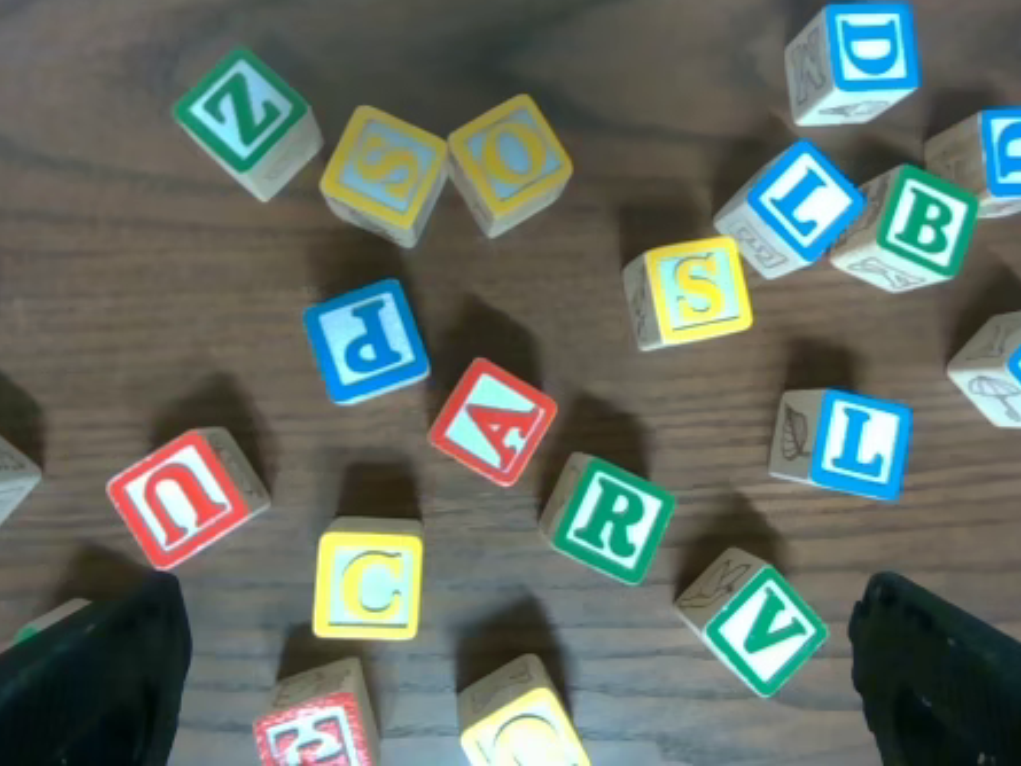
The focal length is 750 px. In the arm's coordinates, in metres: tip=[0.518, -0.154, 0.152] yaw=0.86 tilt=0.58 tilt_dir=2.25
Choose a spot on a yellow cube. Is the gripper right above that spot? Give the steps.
Yellow cube: at (368, 558)
Going straight down, the gripper lands at: (455, 506)
Gap right in the picture: about -0.025 m
Gap up in the picture: about -0.012 m
Picture right, in the arm's axes = (cos(yaw), sin(yaw)) = (cos(0.86), sin(0.86)) = (0.652, 0.758)
Picture up, in the arm's axes = (-sin(yaw), cos(yaw)) = (-0.758, 0.652)
Move = gap right * picture right + gap up * picture up = -0.025 * (0.652, 0.758) + (-0.012) * (-0.758, 0.652) = (-0.007, -0.027) m
Target = tip + move = (0.518, -0.154) + (-0.007, -0.027) = (0.511, -0.181) m
Length of the move = sqrt((-0.007)^2 + (-0.027)^2) = 0.028 m
Lined up (within 0.02 m)? 0.028 >= 0.02, so no
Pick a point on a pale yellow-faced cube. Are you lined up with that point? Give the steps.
Pale yellow-faced cube: at (517, 728)
Going straight down, the gripper lands at: (455, 506)
Gap right in the picture: about 0.018 m
Gap up in the picture: about -0.061 m
Picture right, in the arm's axes = (cos(yaw), sin(yaw)) = (cos(0.86), sin(0.86)) = (0.652, 0.758)
Picture up, in the arm's axes = (-sin(yaw), cos(yaw)) = (-0.758, 0.652)
Move = gap right * picture right + gap up * picture up = 0.018 * (0.652, 0.758) + (-0.061) * (-0.758, 0.652) = (0.058, -0.026) m
Target = tip + move = (0.518, -0.154) + (0.058, -0.026) = (0.576, -0.180) m
Length of the move = sqrt(0.058^2 + (-0.026)^2) = 0.064 m
Lined up (within 0.02 m)? 0.064 >= 0.02, so no
